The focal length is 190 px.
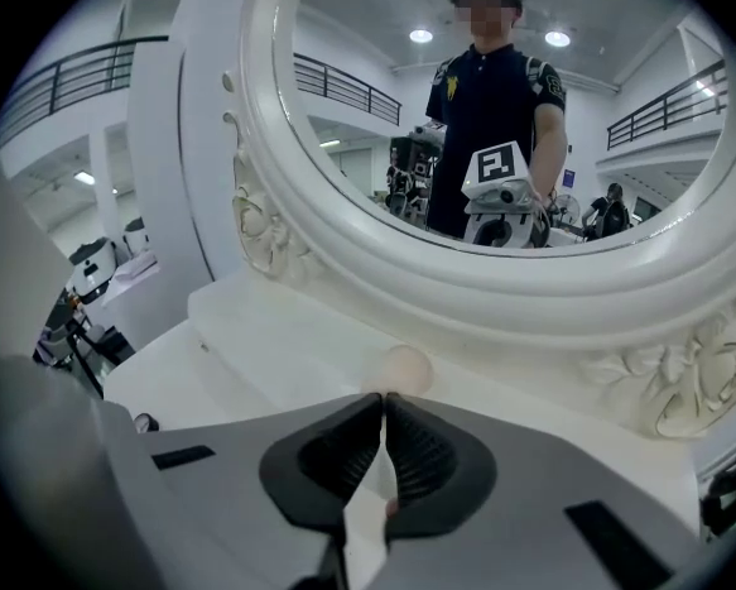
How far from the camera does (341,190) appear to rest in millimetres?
168

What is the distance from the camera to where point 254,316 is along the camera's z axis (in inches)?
8.86

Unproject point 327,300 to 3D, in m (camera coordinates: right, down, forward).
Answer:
(-0.048, 0.006, 0.227)

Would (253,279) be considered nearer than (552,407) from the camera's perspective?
No

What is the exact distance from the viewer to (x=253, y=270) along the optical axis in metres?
0.318

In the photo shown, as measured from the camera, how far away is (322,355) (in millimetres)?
173

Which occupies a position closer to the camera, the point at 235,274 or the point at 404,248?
the point at 404,248

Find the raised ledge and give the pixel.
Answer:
(267,340)

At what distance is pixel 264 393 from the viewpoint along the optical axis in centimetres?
13.9

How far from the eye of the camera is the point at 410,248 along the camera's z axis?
128mm

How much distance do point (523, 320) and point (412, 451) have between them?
0.092m

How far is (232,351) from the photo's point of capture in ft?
0.570

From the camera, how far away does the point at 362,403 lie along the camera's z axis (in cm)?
9.3

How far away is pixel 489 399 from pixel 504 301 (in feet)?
0.293

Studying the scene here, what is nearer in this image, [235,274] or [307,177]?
[307,177]

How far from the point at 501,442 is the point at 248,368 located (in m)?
0.195

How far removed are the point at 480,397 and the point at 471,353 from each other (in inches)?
1.46

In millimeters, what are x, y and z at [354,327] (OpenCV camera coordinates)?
(-15, 35, 203)
